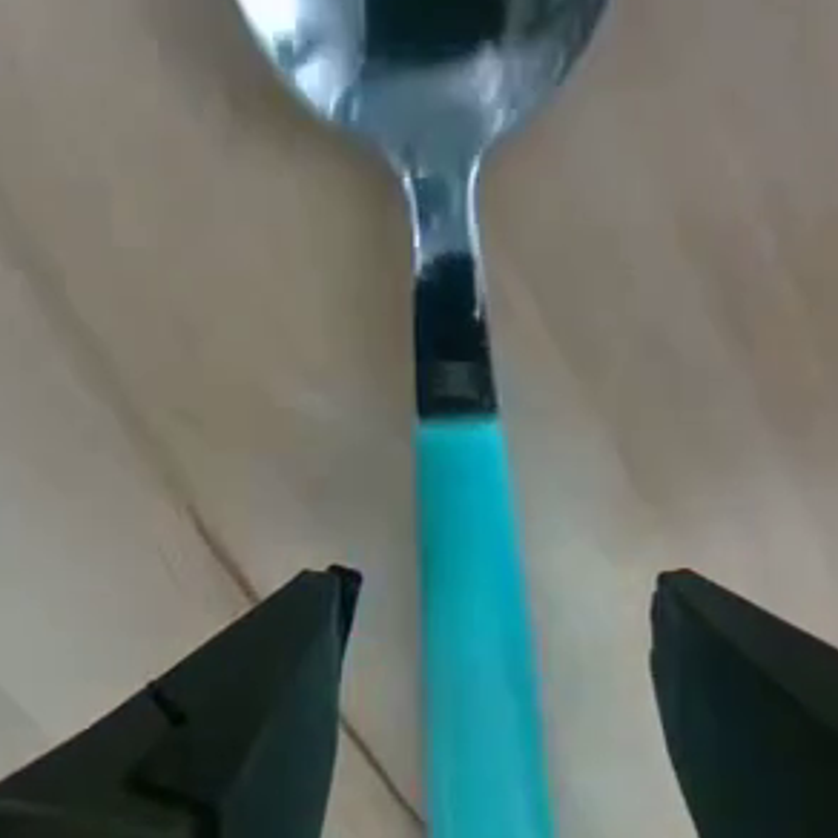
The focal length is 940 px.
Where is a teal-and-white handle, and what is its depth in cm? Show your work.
Pixel: (486, 776)
Endpoints: (427, 705), (535, 694)
Span in pixels = √((535 − 427)² + (705 − 694)²) = 109 px
True span ≈ 1.4 cm
Depth = focal length × true span ÷ span in pixels = 940 × 1.4 ÷ 109 = 12.1 cm
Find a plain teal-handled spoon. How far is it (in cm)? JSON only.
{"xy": [423, 38], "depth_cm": 9.5}
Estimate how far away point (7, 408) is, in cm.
12.0
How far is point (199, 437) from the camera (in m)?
0.12
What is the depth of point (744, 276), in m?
0.11
